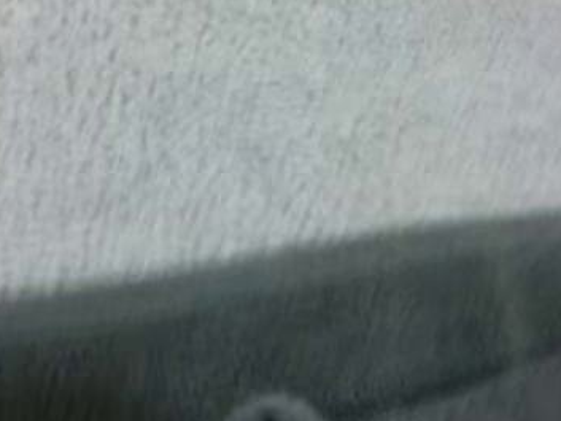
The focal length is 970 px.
- In this picture, how far from the camera is the point at [228, 213], in m? Round it.
- 0.20 m.
- Give me the direct distance from the point at [439, 310] to the point at [228, 213]. Report lengths in m. Round it.
- 0.05 m.
- How much is the distance from the point at [108, 386] to the point at [123, 305], in m? Round it.
- 0.06 m.
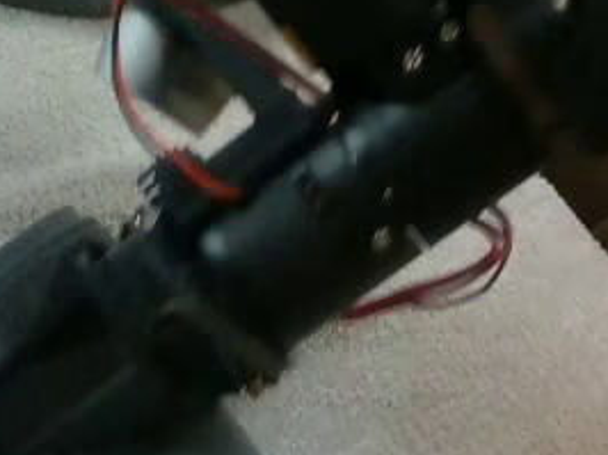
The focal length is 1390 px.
- In this picture, how far from the camera is the point at [533, 275], in m? Round it.
- 0.65 m.
- Give me the direct distance from the point at [197, 453] to the point at [92, 211]. Report lengths in m. Round it.
- 0.12 m.
- How much is the distance from the point at [533, 275] to the point at [216, 296], in m? Round it.
- 0.31 m.
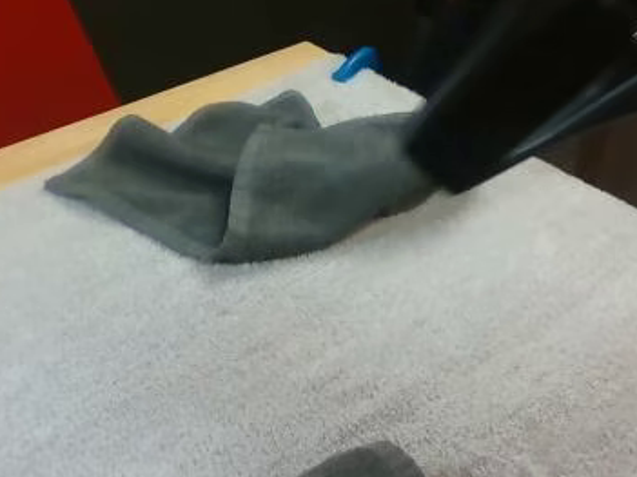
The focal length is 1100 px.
- In this picture, how far from the camera is the point at [48, 320], in m? Round it.
- 0.61 m.
- Give me the direct distance from the point at [200, 106] to the point at [287, 242]. Report lengths in m. Round it.
- 0.18 m.
- How much is the distance from the point at [117, 412] to the point at [316, 280], in m? Round it.
- 0.15 m.
